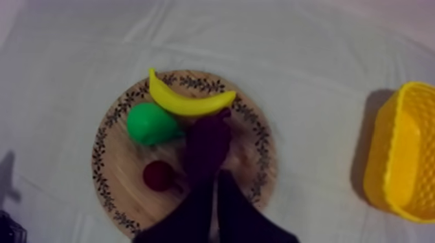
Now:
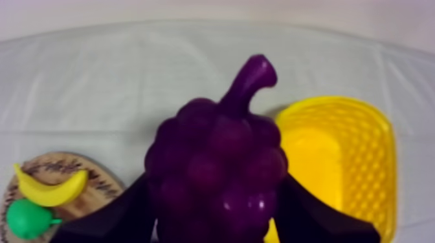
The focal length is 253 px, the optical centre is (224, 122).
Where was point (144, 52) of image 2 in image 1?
[293, 16]
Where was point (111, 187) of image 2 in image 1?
[251, 112]
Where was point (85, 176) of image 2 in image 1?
[234, 96]
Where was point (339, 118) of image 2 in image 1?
[427, 108]
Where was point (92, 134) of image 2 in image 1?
[239, 65]
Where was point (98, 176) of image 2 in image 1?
[241, 99]
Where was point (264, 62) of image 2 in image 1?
moved
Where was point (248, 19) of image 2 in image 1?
[371, 19]
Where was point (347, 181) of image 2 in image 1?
[422, 161]
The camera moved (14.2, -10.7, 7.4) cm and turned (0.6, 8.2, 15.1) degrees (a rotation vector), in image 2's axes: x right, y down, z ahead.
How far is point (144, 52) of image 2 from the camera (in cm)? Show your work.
Match in image 1: (293, 16)
Lens distortion: too large to triangulate
Depth ≈ 38.3 cm
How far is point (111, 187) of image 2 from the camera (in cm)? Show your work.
Match in image 1: (251, 112)
Lens distortion: too large to triangulate
Depth ≈ 32.2 cm
